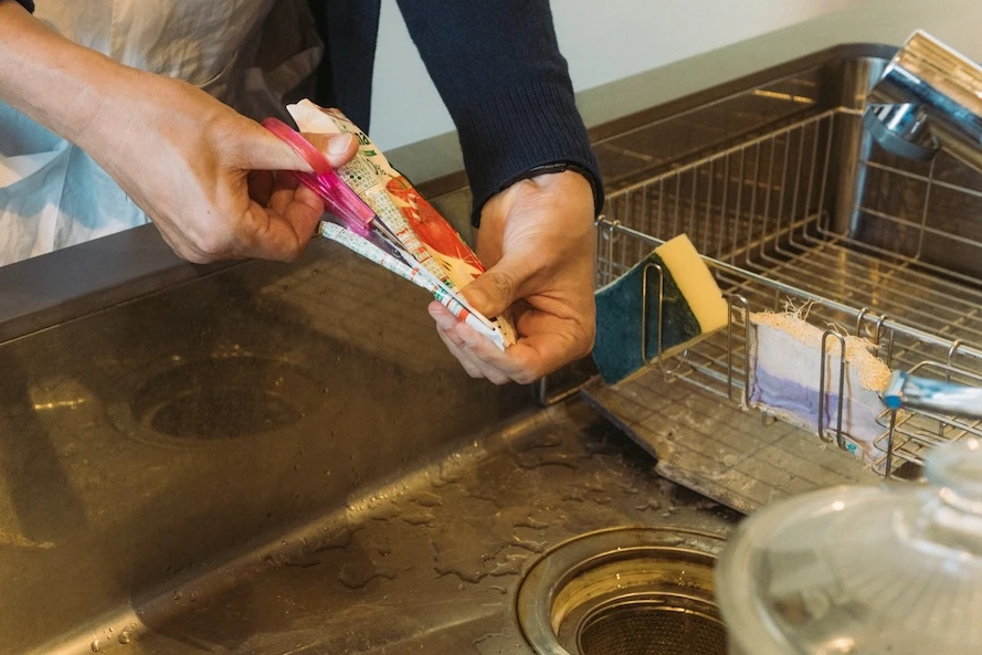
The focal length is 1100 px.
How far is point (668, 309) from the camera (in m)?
0.716
